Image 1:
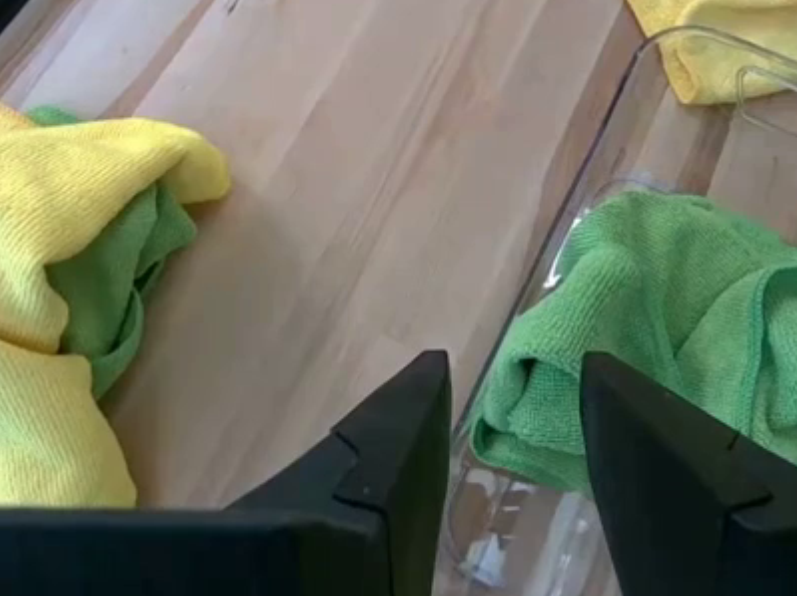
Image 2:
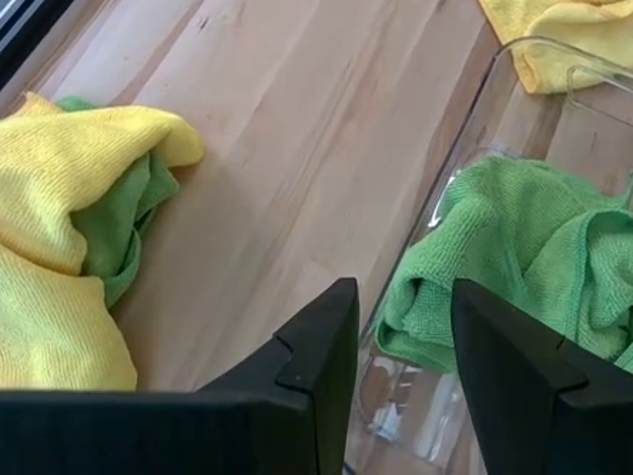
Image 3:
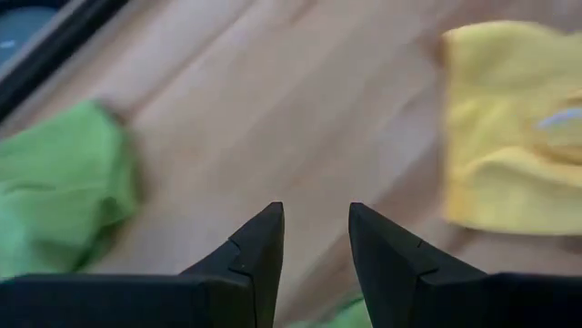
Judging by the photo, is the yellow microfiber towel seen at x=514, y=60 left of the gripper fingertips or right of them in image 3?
Right
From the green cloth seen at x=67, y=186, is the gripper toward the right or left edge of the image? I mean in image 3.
Right
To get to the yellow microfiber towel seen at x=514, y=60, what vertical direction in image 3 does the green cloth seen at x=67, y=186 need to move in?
Up
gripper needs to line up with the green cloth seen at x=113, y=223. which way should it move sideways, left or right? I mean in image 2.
Left
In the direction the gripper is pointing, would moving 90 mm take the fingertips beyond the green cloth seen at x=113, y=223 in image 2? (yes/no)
No
